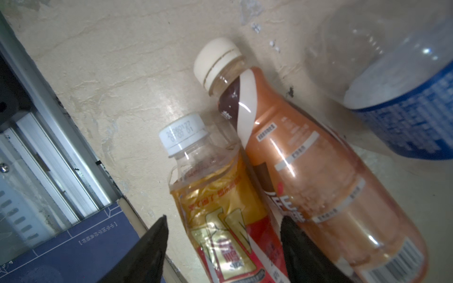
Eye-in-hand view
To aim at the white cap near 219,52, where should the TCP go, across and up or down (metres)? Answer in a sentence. That's 0.001 metres to the left and 0.088 metres up.
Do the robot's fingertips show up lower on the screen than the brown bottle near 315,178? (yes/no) Yes.
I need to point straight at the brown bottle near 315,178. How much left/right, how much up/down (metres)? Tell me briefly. 0.047 metres to the right and 0.036 metres up.
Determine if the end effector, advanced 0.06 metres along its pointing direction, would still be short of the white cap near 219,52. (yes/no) no
